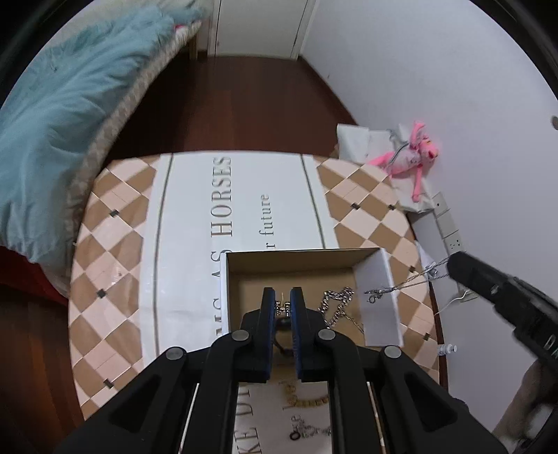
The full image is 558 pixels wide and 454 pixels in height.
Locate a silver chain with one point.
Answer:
[337,301]

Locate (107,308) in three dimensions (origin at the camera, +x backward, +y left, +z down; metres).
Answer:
(-0.195, 0.221, 0.091)

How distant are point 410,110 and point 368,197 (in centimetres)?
75.5

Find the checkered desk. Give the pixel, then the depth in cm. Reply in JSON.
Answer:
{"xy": [115, 223], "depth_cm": 24.3}

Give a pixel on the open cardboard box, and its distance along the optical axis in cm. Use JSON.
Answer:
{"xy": [300, 260], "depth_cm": 23.2}

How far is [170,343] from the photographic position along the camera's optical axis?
0.662ft

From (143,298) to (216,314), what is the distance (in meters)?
0.095

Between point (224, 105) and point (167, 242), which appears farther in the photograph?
point (224, 105)

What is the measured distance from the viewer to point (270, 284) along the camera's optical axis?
256 millimetres

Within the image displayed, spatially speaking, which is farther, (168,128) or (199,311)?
(168,128)

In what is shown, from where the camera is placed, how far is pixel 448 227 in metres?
0.649

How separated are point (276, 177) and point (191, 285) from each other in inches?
8.08

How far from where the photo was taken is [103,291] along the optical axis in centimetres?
20.1

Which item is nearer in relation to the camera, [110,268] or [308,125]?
[110,268]

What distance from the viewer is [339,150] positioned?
2.806ft

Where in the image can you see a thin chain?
(401,285)

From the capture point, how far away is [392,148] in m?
0.822

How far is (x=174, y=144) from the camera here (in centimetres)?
89.9

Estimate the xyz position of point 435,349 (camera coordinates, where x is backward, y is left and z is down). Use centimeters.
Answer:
(-25.7, -26.6, 19.2)

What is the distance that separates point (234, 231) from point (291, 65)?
2.198 m

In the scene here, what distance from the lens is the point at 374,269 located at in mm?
238
